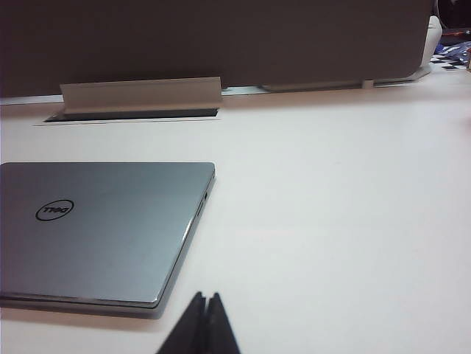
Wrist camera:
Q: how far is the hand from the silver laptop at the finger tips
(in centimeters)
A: 27.8 centimeters
